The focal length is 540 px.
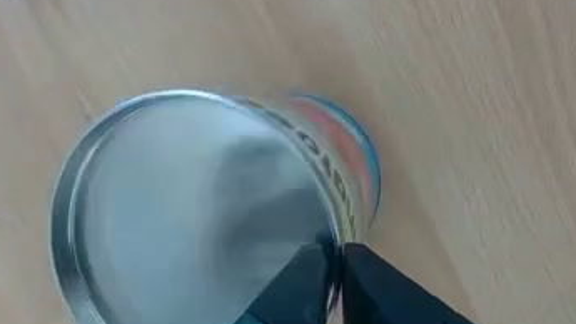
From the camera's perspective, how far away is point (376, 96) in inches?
8.26

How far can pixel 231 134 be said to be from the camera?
12.2 cm

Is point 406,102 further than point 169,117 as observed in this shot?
Yes

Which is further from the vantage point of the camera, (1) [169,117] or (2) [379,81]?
(2) [379,81]

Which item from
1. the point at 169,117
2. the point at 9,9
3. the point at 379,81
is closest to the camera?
the point at 169,117

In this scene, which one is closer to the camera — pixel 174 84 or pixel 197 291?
pixel 197 291

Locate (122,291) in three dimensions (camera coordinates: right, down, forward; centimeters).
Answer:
(-4.0, 3.1, 12.9)

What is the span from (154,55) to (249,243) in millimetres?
115

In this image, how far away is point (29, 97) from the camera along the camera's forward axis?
1.222ft

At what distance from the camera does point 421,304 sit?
0.08 m

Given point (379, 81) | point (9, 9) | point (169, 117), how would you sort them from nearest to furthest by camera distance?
point (169, 117), point (379, 81), point (9, 9)

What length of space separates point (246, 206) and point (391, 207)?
0.10 metres

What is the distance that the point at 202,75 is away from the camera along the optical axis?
213 millimetres

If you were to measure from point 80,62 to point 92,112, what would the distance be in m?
0.02

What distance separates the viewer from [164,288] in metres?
0.13

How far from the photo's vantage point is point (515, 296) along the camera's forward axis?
0.21 metres

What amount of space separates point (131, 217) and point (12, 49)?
0.30 metres

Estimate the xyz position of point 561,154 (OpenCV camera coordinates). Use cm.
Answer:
(10.5, -0.3, 20.7)

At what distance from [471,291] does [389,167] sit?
0.06m

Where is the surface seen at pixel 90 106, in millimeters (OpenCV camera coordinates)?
(-80, -23, 218)

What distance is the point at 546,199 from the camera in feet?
0.69

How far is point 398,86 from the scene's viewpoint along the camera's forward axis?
0.685ft
